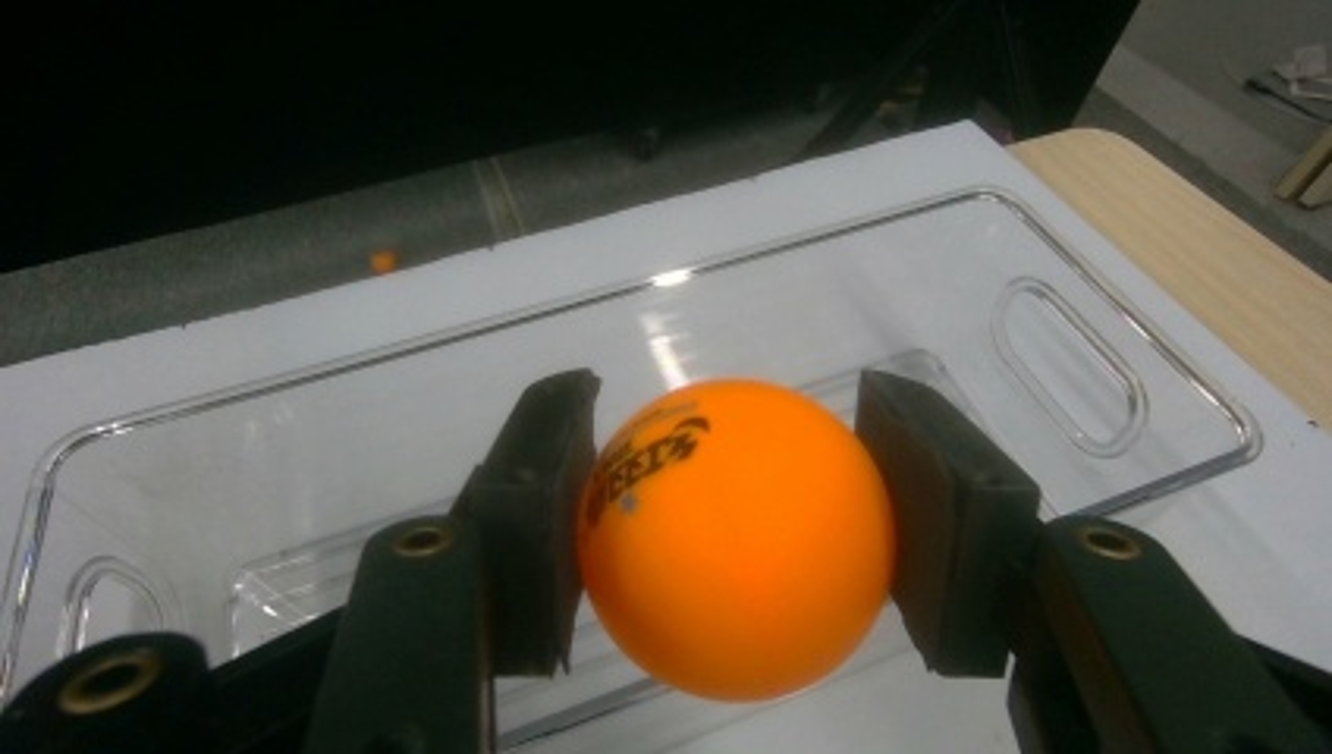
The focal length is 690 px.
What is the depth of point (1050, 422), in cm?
23.5
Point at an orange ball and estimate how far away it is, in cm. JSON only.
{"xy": [736, 535], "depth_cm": 7.0}
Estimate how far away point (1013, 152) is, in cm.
36.7
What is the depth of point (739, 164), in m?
1.353
